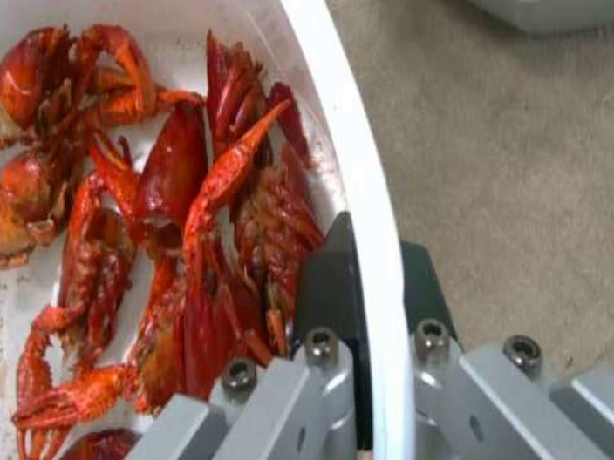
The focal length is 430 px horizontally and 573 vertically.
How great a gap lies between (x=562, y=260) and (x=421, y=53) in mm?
320

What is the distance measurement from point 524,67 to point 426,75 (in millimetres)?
146

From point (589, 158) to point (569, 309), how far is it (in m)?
0.168

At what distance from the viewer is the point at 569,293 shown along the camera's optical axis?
60.8 centimetres

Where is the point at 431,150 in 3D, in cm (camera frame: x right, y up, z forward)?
(19.9, 9.5, 67.2)

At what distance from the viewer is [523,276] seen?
2.057 feet

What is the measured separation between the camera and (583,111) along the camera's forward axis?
1.989 feet

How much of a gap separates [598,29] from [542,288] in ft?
0.985

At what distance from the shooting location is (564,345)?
0.609m

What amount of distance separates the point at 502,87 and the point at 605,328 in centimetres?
30.1

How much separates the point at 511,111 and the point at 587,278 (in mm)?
213

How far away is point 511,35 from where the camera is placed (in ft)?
2.090

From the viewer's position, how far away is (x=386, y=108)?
0.701m

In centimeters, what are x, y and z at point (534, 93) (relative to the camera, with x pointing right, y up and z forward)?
(34.5, 15.5, 62.6)

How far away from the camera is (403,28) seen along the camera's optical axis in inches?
27.26

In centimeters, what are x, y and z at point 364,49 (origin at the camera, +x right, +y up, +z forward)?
(9.8, 23.1, 71.5)

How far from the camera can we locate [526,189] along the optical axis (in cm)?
62.8

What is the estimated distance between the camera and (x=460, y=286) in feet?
2.139
